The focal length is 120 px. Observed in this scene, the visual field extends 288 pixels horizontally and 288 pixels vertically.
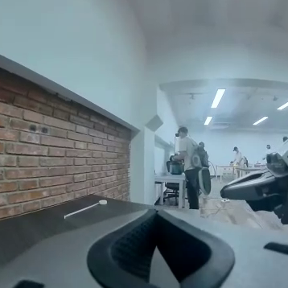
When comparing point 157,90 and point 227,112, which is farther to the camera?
point 227,112

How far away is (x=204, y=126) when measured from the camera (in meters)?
4.513

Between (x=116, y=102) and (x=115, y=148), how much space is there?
0.470 m

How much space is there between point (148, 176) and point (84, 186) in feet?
2.947

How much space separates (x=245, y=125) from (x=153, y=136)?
176.39 inches

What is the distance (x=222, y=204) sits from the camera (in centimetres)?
214.4

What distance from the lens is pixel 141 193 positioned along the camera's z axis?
4.768 ft

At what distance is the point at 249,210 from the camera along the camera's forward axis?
167.0 centimetres

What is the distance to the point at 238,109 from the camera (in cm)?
375.0

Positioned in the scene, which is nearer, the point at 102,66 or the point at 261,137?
the point at 102,66

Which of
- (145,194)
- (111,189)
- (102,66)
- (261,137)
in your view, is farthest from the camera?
(261,137)

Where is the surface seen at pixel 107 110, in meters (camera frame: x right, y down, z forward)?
(-0.295, -0.269, 0.958)

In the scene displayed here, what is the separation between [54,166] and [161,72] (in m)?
1.756

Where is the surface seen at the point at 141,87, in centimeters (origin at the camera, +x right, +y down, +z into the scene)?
(-3.7, -80.8, 166.2)

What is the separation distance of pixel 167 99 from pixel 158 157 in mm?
1631

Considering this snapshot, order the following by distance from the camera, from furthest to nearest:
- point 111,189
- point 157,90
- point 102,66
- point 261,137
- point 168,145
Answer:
point 261,137 → point 168,145 → point 157,90 → point 111,189 → point 102,66

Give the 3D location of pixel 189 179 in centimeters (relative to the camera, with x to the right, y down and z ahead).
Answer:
(77.5, 61.4, 193.7)

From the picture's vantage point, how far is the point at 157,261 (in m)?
0.275

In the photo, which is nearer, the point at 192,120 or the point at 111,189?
the point at 111,189

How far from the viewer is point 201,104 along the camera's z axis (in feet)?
12.444

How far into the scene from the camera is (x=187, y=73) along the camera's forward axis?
5.007 ft

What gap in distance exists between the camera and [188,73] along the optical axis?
4.979ft

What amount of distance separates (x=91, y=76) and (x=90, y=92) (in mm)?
123
